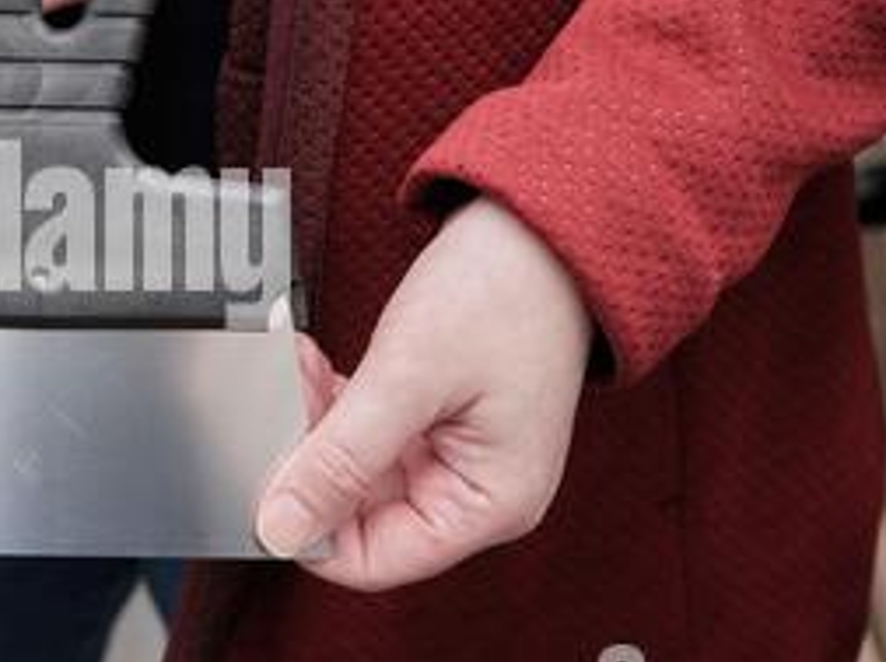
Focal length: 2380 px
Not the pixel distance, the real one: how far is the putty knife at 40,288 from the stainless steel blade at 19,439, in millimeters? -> Roughly 45 millimeters.
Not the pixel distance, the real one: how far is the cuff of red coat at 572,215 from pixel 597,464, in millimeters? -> Roughly 184 millimeters.
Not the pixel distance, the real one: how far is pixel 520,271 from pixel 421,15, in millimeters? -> Roughly 104 millimeters.
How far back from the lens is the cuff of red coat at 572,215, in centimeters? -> Roughly 68.2 centimeters.
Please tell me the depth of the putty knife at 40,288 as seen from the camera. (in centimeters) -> Roughly 70.7 centimeters.
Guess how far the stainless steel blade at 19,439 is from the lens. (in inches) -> Roughly 27.5 inches.
